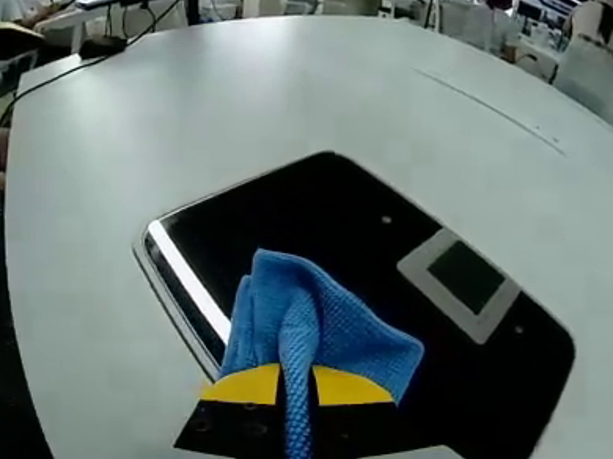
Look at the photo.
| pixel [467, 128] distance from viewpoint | 13.3 inches |
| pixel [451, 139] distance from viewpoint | 12.2 inches |
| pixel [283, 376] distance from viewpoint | 4.0 inches |
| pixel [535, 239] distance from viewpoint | 8.4 inches |
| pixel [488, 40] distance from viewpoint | 63.3 inches |
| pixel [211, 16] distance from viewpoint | 149.5 inches |
